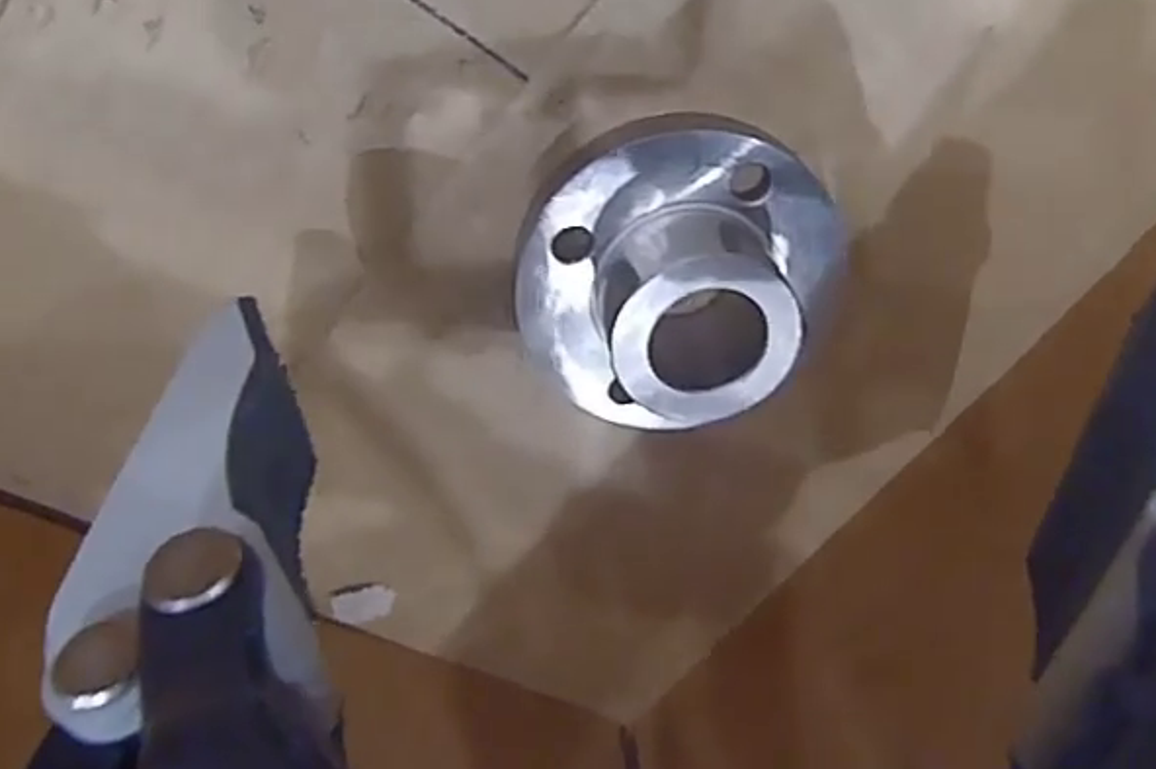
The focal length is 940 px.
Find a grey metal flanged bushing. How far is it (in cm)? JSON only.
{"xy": [686, 258], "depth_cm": 13.4}
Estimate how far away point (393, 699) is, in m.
0.179
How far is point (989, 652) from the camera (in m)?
0.162
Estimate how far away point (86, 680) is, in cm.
7.6
